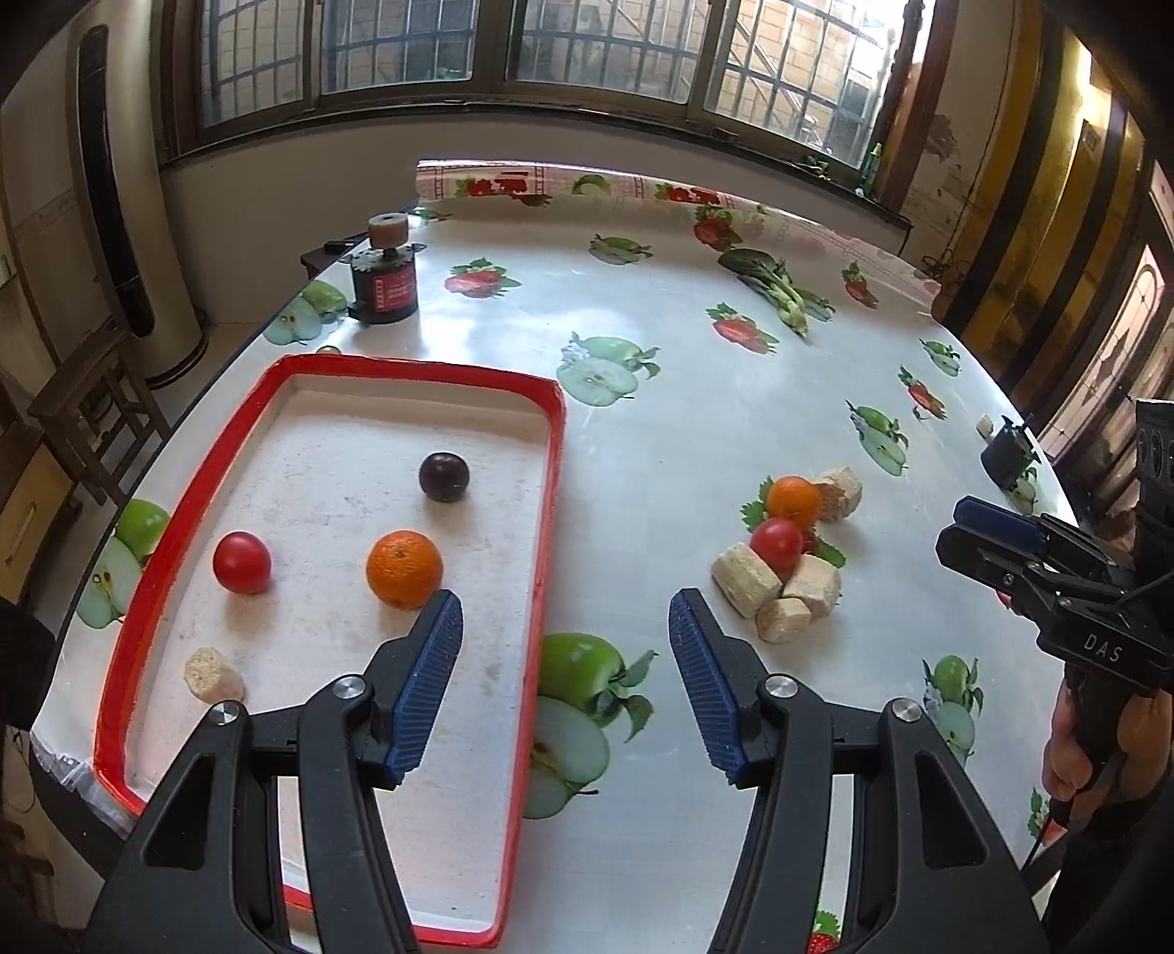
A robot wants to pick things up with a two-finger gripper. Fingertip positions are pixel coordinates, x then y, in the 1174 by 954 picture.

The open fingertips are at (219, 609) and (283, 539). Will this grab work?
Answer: Yes

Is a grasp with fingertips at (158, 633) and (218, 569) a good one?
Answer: No

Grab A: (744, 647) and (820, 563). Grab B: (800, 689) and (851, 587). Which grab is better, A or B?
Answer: A

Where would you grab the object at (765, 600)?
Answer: [[763, 516], [821, 639]]

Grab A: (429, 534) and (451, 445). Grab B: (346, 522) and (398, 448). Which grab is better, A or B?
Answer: A

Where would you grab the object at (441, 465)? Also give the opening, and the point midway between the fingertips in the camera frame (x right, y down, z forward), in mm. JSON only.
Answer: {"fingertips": [[425, 528], [463, 450]], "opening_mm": 58, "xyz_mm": [-66, 3, 246]}

